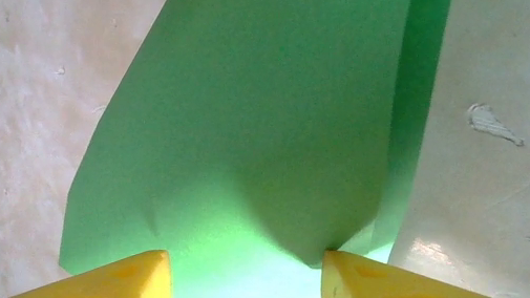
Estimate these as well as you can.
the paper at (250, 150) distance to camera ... 5 in
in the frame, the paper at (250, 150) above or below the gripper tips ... above
